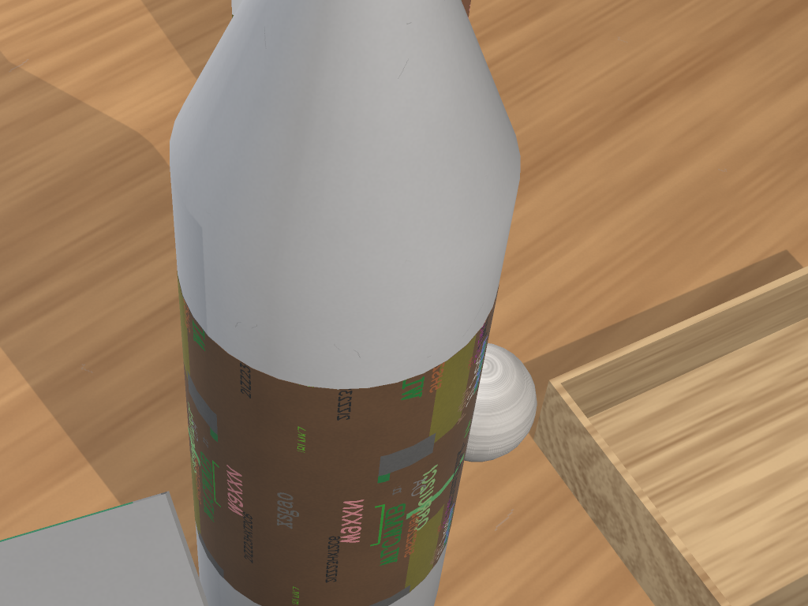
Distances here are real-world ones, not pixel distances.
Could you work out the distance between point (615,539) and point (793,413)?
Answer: ~88 millimetres
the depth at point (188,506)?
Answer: ~461 millimetres
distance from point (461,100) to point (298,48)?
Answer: ~35 millimetres
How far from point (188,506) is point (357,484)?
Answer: ~135 millimetres
